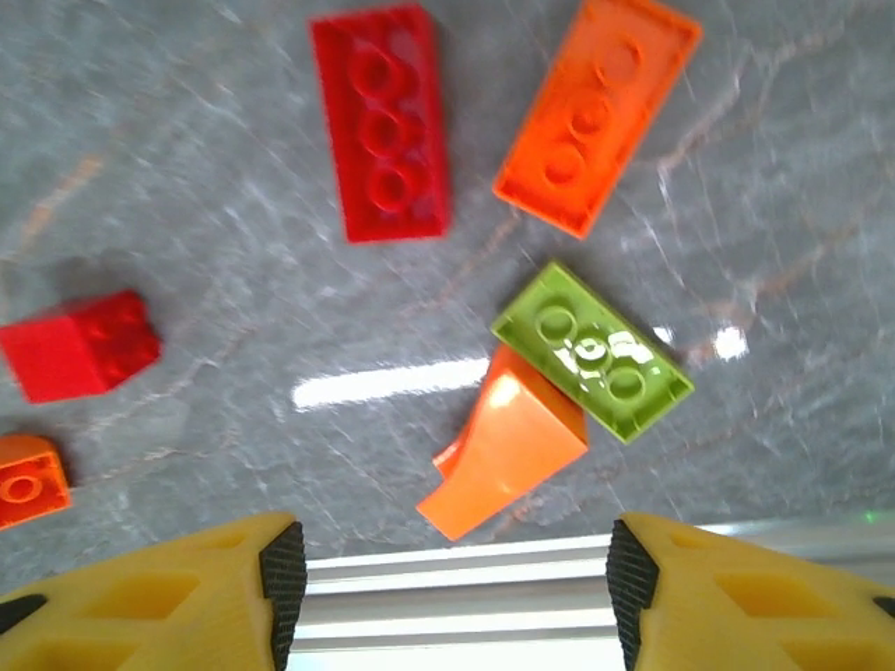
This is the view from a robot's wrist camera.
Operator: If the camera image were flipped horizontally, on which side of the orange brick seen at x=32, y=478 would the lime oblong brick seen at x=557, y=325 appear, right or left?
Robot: Left
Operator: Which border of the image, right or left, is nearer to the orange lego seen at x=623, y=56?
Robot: Right
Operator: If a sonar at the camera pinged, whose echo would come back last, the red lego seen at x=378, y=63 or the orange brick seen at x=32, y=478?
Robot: The orange brick
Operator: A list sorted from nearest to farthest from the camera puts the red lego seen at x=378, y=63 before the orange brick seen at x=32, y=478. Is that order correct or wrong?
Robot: Correct
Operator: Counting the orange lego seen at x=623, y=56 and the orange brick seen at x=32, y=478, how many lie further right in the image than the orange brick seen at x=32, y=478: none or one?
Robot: One
